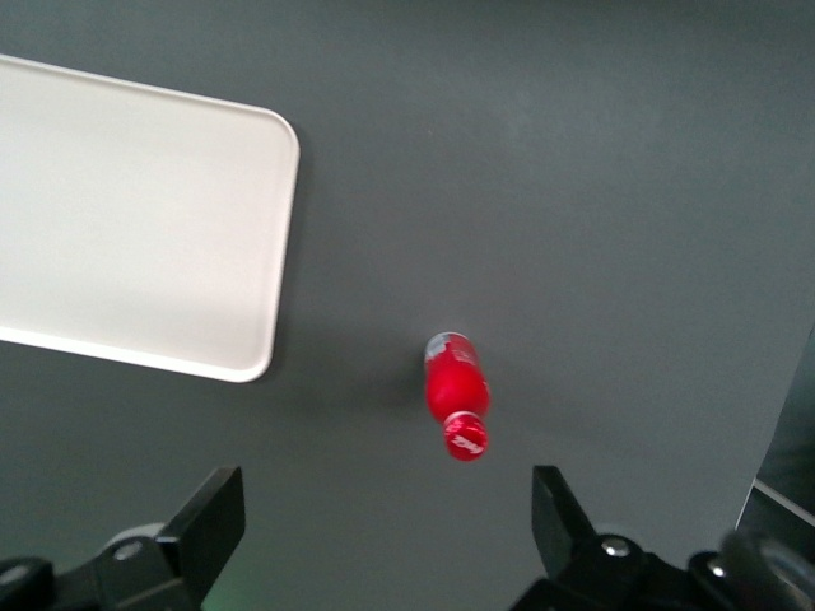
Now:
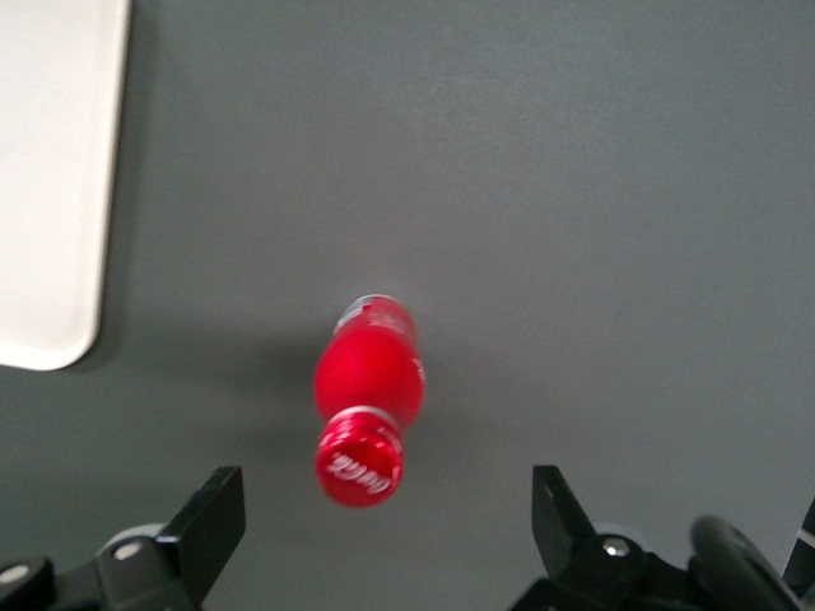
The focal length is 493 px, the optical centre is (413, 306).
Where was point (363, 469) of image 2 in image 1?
[469, 442]
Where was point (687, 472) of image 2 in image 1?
[666, 451]
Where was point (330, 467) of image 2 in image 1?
[453, 441]
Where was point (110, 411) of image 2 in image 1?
[275, 408]
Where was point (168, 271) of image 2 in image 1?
[315, 318]
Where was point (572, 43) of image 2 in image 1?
[581, 165]
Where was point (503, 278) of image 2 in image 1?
[535, 319]
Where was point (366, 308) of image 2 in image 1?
[447, 345]
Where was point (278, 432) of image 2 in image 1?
[383, 422]
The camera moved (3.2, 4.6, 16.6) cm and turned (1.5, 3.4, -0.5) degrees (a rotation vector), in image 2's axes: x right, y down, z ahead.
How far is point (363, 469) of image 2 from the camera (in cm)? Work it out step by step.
In image 1: (469, 442)
Lens distortion: small
Corrected for the turn = (469, 442) rotated by (-1.5, -3.4, 0.5) degrees = (439, 456)
Disparity in x = 439 - 363 = 76 px
Pixels from centre = 439 - 413 = 26 px
Depth = (focal length · move right - pixels from centre · move ahead) / disparity = (493 · 3.2 - 26 · 16.6) / 76 = (1577.6 - 431.6) / 76 = 1146 / 76 = 15.1 cm
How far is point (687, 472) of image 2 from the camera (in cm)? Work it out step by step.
In image 1: (666, 451)
Lens distortion: small
Corrected for the turn = (666, 451) rotated by (-1.5, -3.4, 0.5) degrees = (631, 463)
Disparity in x = 631 - 687 = -56 px
Pixels from centre = 631 - 413 = 218 px
Depth = (focal length · move right - pixels from centre · move ahead) / disparity = (493 · 3.2 - 218 · 16.6) / (-56) = (1577.6 - 3618.8) / (-56) = -2041.2 / (-56) = 36.5 cm
